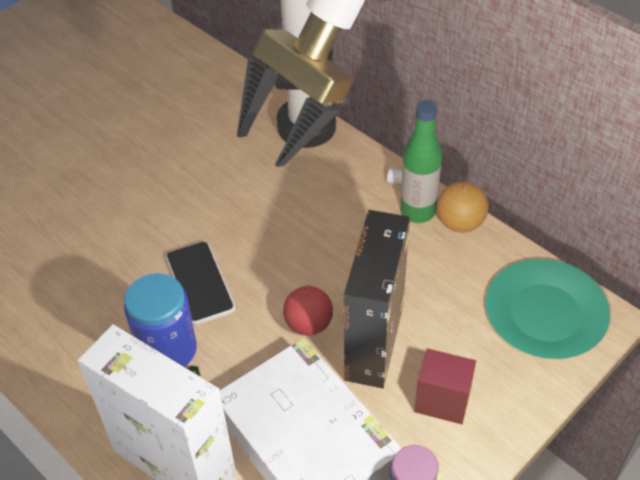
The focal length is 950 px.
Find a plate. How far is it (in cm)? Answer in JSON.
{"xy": [547, 309], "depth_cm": 144.2}
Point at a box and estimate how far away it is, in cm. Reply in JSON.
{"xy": [375, 298], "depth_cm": 120.6}
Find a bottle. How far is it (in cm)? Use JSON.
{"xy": [421, 167], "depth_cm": 146.2}
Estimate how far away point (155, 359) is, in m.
1.129
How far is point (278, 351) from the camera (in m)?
1.410
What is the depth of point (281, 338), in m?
1.425
